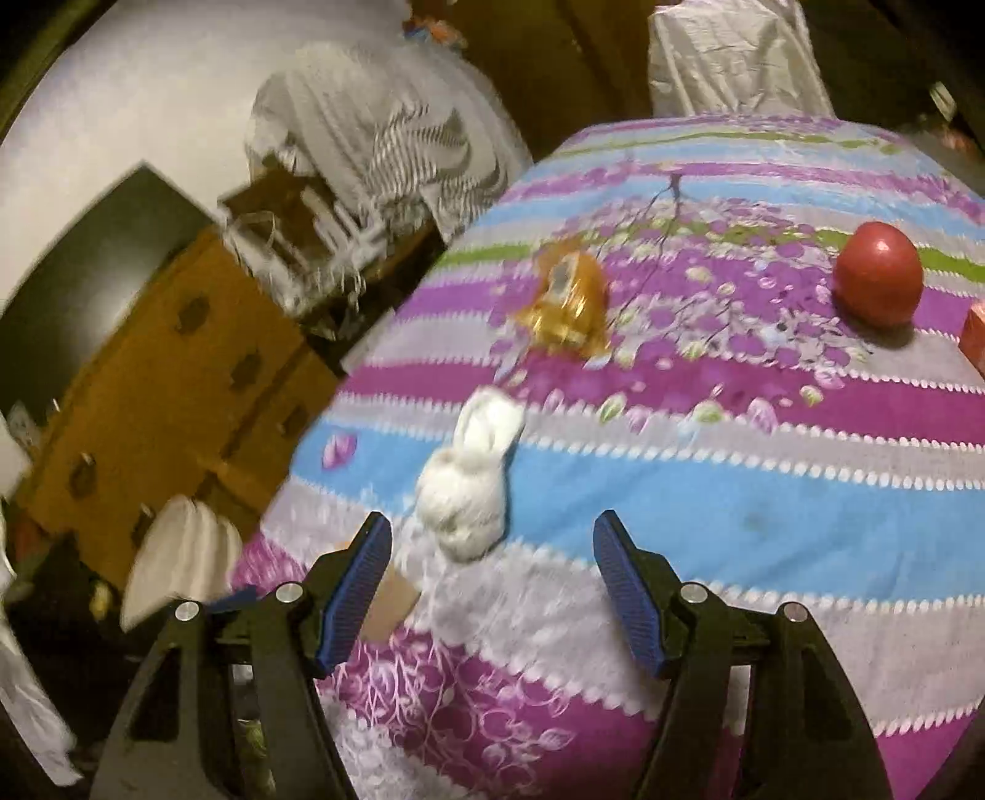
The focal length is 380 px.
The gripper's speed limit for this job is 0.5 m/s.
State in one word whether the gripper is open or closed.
Open
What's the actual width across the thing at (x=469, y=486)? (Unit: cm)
Around 4.1cm
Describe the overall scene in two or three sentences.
A two-fingered gripper reaches over a bed covered with a colourful striped, floral spread. A few small items lie on the bed, and a wooden chest of drawers and a heap of fabric are off to the left.
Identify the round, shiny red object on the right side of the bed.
It looks like a red apple or tomato, though it could be a ball or a toy version.
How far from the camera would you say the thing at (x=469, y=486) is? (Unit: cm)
Around 16.8cm
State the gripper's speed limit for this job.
0.5 m/s
